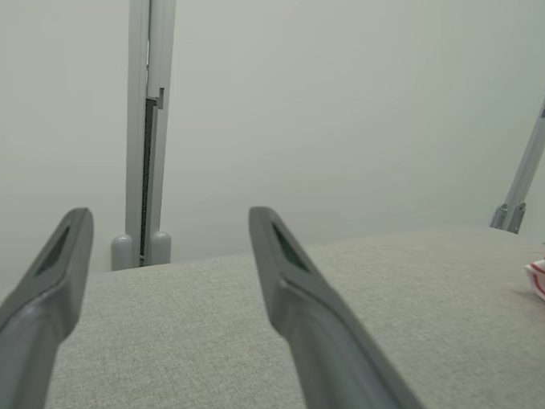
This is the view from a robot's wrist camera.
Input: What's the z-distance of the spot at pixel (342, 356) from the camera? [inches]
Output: About 2.7in from the camera.
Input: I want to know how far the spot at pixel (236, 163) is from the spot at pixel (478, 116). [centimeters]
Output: Close to 62.8cm.
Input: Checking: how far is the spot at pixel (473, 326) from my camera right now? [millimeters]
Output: 385mm, roughly.
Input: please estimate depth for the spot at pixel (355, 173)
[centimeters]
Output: 89.5cm or so.
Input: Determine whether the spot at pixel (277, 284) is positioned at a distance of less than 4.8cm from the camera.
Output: No.
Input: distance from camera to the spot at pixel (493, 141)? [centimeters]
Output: Around 109.1cm.
